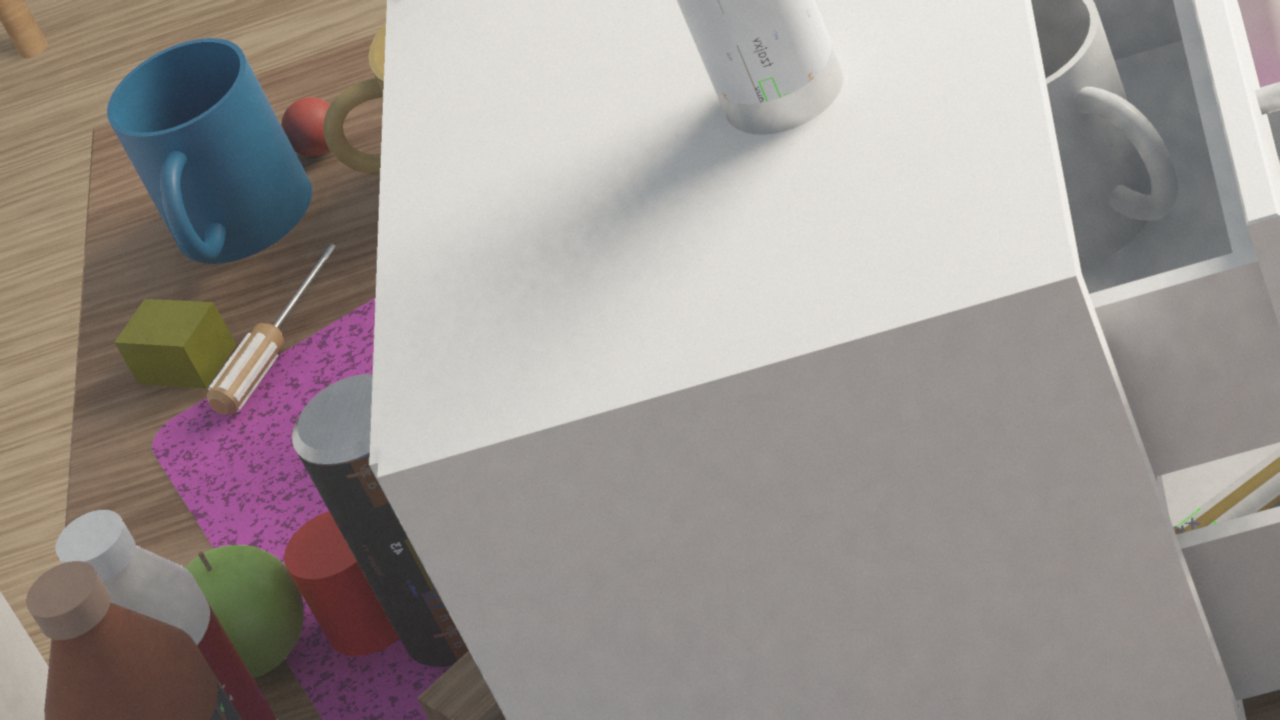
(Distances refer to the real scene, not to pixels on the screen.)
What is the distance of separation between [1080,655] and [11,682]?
3.340 ft

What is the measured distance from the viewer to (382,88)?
190.6cm

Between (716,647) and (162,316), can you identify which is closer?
(716,647)

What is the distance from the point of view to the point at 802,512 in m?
1.380

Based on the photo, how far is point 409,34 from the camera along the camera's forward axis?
5.146ft

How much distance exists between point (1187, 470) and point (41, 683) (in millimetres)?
970

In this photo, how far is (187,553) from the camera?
5.913ft

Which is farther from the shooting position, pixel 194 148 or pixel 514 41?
pixel 194 148

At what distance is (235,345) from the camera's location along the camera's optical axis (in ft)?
6.265

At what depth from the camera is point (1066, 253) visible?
132.5 centimetres

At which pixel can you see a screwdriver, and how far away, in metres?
(254, 357), 1.872 metres

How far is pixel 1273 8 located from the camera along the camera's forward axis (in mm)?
1736

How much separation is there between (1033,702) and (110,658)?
35.9 centimetres

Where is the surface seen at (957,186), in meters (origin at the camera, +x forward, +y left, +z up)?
(1.373, -0.112, 0.061)

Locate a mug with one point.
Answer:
(210, 150)

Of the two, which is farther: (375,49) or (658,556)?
(375,49)

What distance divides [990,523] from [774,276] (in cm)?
11.8

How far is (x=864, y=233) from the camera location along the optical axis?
1.372 meters

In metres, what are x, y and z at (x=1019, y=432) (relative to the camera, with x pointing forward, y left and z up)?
(1.359, -0.133, -0.025)
